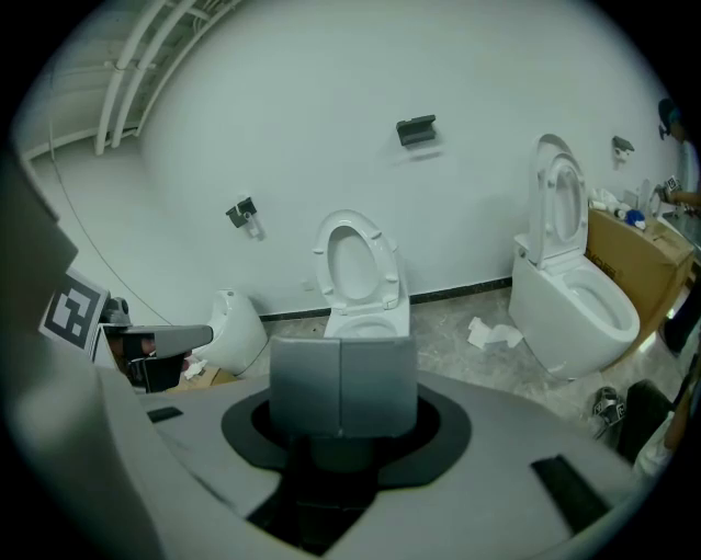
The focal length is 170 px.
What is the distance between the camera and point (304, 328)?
1399mm

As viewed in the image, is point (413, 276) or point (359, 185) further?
point (413, 276)

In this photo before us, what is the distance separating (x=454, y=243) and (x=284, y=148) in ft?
3.645

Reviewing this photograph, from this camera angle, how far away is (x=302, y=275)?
122.0 cm

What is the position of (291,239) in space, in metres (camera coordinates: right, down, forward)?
(-0.397, -0.273, 1.055)

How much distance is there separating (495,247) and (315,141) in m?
1.198

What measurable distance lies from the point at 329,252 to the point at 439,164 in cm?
69.7

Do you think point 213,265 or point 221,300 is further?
point 213,265

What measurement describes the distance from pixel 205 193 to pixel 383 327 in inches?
60.09

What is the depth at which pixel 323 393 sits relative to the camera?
0.064 metres

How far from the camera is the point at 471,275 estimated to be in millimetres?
968

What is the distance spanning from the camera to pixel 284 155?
745mm

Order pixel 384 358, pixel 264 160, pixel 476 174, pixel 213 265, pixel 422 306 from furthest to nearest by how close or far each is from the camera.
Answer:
pixel 213 265, pixel 422 306, pixel 264 160, pixel 476 174, pixel 384 358

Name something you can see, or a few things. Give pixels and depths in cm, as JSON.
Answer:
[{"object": "toilet", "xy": [363, 313], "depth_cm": 73.6}]

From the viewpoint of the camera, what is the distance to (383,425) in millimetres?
60

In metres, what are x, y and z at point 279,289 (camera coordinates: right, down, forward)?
(-0.615, 0.085, 1.357)

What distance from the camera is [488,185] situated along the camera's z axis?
64.7cm

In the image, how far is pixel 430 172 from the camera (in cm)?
69.2
